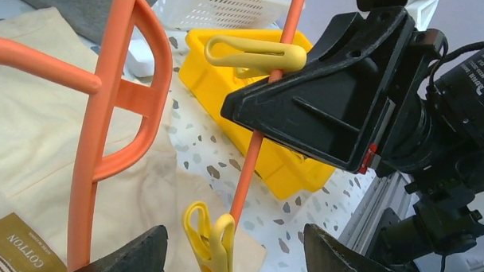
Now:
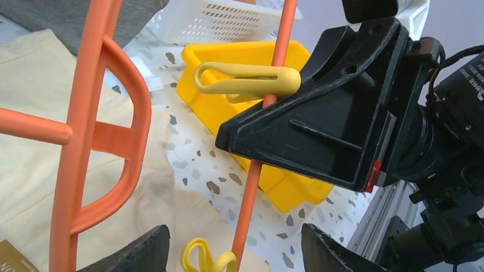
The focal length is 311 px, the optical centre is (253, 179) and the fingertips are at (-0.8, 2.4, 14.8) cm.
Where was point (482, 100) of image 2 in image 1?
[481, 95]
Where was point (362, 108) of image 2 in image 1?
[363, 93]
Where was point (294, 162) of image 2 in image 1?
[293, 137]
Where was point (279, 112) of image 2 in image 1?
[284, 87]
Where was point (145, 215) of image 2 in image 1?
[148, 195]
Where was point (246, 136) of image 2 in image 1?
[250, 107]
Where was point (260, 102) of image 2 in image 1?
[266, 77]
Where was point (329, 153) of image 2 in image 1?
[328, 132]
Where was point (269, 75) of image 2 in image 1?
[277, 51]
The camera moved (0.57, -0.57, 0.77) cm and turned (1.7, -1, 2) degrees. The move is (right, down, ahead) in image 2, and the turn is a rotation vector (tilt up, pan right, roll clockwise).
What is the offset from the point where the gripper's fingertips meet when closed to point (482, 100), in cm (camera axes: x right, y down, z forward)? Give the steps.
Match in image 1: (481, 95)
Lens distortion: small
Corrected for the turn = (481, 95) rotated by (-1.7, 1, -2) degrees = (485, 96)
Disparity in y = 96 − 100 = -4 px, too small to triangulate
Depth by eye ≈ 20.9 cm
Right of the camera ≈ 15.6 cm
Down from the camera ≈ -5.4 cm
Offset = (right, down, depth) − fingertips = (15.6, -5.4, 20.9) − (-0.8, 2.4, 14.8) = (16.4, -7.8, 6.1) cm
Between the fingers? no
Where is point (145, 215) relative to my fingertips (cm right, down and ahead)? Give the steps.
Match in image 1: (148, 195)
Lens distortion: small
Corrected for the turn = (148, 195) rotated by (-1.7, 1, -2) degrees = (155, 208)
Disparity in x = 155 − 145 = 10 px
Pixels from centre = 155 − 253 = -98 px
Depth = (focal length × move right − pixels from centre × move ahead) / disparity = (311 × 0.57 − (-98) × 0.77) / 10 = (177.27 − (-75.46)) / 10 = 252.73 / 10 = 25.3 cm
Right of the camera = (x − centre x) × depth / focal length = (145 − 253) × 25.3 / 311 = -8.8 cm
Down from the camera = (y − centre y) × depth / focal length = (215 − 179) × 25.3 / 311 = 2.9 cm
Offset = (right, down, depth) − fingertips = (-8.8, 2.9, 25.3) − (-0.8, 2.4, 14.8) = (-8.0, 0.5, 10.5) cm
Between the fingers? no
